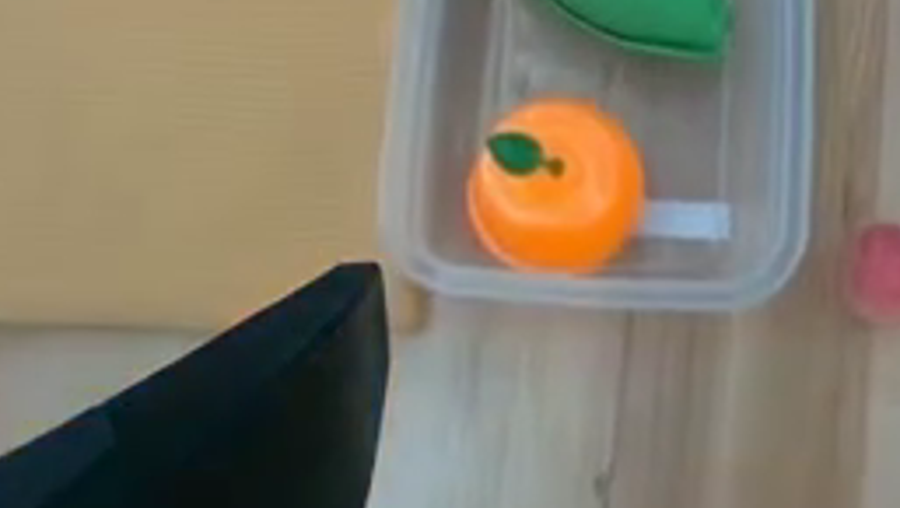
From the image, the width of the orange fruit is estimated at 2.0 inches.
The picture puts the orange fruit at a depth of 12.9 inches.
